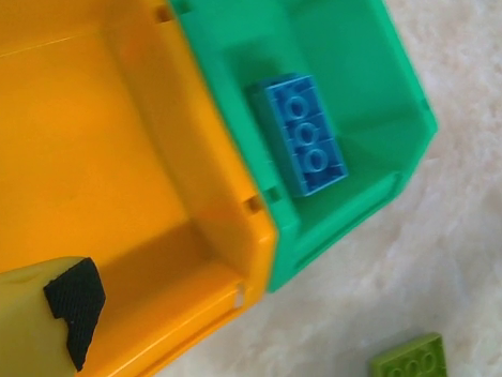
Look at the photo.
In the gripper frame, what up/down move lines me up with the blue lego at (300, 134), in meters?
down: 0.039 m
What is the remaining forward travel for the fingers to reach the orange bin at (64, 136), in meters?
roughly 0.120 m
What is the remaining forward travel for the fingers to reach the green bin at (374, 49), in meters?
roughly 0.178 m
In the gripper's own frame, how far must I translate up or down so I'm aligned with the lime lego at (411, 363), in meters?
down: 0.211 m
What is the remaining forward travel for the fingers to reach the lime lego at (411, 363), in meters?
roughly 0.126 m
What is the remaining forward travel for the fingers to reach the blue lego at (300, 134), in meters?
roughly 0.149 m
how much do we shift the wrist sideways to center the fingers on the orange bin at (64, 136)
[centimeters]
left: 12.3 cm
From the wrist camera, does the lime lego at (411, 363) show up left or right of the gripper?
right
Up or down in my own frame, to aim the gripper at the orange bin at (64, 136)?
down
